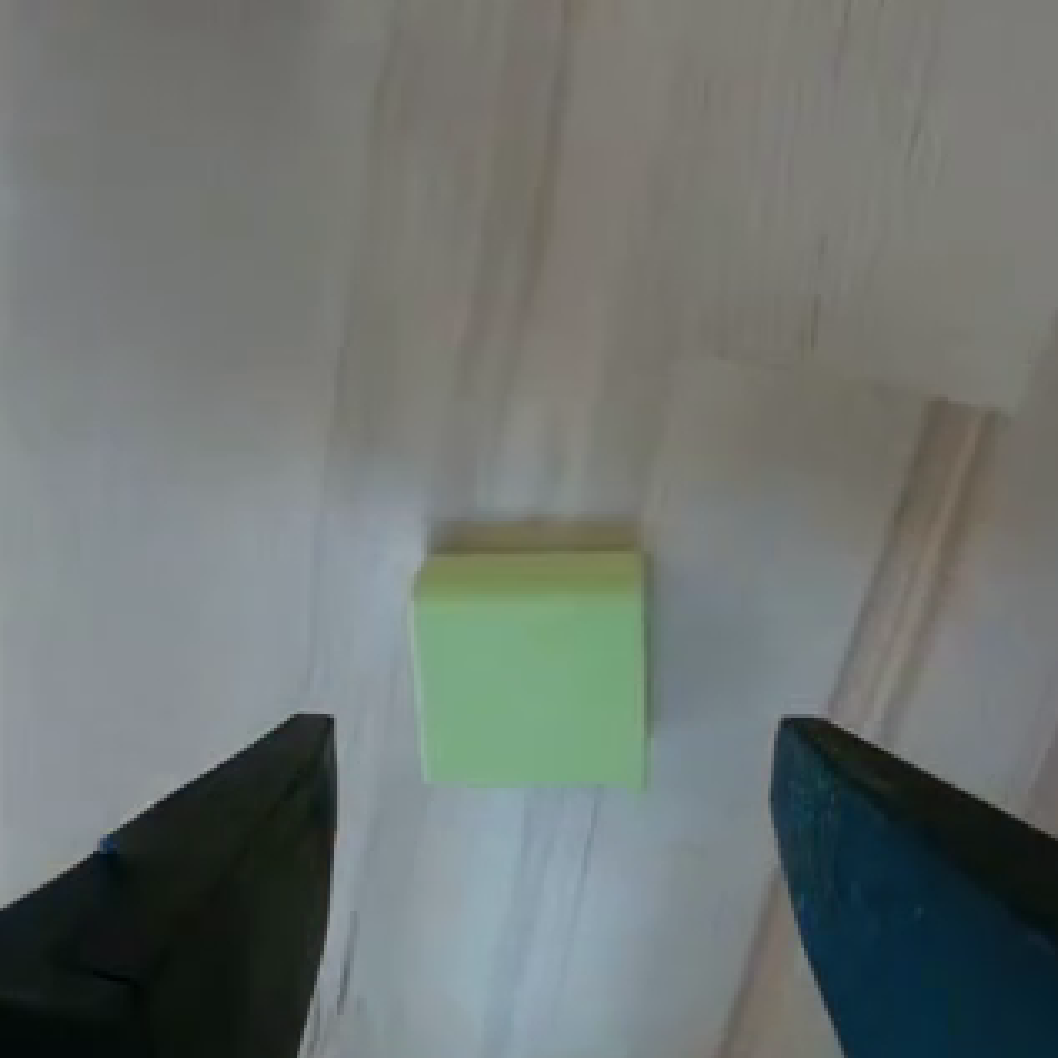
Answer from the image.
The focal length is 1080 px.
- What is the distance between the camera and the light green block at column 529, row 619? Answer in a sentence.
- The light green block at column 529, row 619 sits 0.141 m from the camera.
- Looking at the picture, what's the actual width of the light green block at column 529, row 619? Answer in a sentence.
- The real-world width of the light green block at column 529, row 619 is close to 0.031 m.
